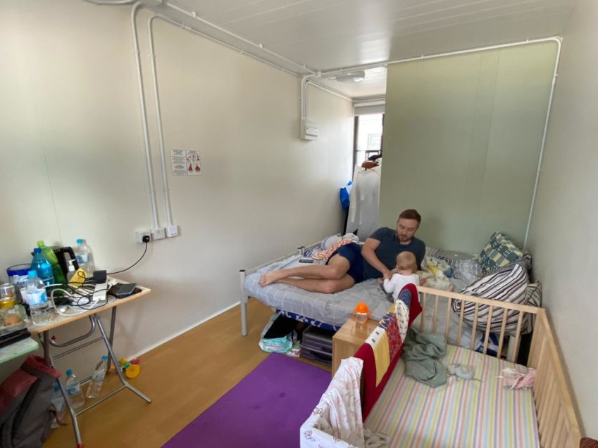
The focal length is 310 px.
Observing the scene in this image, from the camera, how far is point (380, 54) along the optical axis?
313 centimetres

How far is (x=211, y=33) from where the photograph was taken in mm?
2695

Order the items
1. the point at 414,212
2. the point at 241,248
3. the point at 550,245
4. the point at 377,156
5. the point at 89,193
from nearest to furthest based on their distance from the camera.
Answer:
the point at 550,245 → the point at 89,193 → the point at 414,212 → the point at 241,248 → the point at 377,156

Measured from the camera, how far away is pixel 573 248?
121cm

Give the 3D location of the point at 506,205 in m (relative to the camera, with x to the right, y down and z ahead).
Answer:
(1.98, -0.16, 2.88)

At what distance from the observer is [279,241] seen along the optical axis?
3.85 meters

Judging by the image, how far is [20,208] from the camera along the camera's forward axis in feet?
6.00

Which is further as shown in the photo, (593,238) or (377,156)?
(377,156)

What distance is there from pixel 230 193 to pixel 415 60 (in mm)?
2286

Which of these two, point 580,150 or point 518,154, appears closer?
point 580,150

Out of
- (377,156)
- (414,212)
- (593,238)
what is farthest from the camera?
(377,156)

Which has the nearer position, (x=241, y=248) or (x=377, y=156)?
(x=241, y=248)

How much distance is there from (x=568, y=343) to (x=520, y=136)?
2340 mm

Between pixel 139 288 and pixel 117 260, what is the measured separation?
48 cm

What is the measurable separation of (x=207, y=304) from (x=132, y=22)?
2.27 meters

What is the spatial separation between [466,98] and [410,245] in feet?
5.23

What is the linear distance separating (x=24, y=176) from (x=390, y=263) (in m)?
2.52

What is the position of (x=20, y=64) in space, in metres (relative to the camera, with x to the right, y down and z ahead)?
(-1.50, -0.86, 1.81)

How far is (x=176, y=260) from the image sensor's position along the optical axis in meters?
2.67

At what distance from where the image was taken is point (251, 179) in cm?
329

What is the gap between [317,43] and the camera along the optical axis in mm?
2850

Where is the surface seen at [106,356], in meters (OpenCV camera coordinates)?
(-1.40, 0.99, 2.27)

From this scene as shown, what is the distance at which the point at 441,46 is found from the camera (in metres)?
2.87
